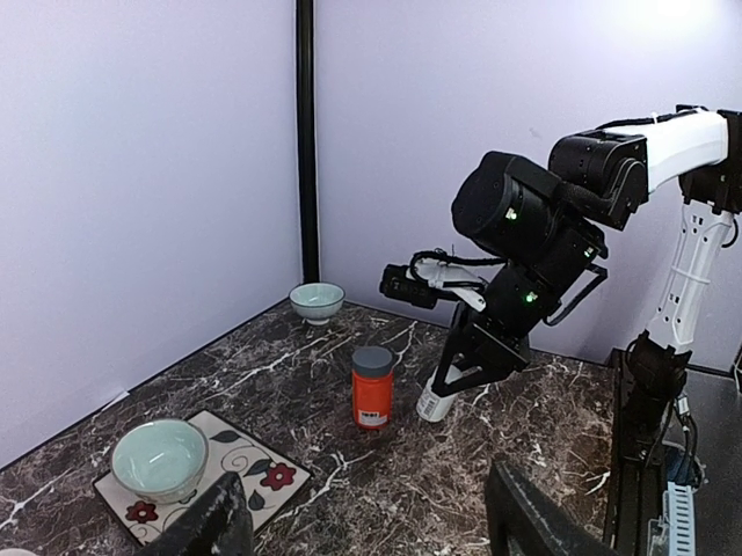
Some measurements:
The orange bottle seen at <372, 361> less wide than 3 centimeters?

No.

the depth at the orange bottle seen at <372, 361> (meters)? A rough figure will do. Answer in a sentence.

In camera coordinates, the orange bottle seen at <372, 361> has a depth of 0.49 meters.

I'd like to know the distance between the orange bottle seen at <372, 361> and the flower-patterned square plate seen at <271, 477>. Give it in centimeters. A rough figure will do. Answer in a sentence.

The segment joining the orange bottle seen at <372, 361> and the flower-patterned square plate seen at <271, 477> has a length of 19 centimeters.

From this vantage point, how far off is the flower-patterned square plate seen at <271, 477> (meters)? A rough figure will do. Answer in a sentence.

The z-distance from the camera to the flower-patterned square plate seen at <271, 477> is 0.43 meters.

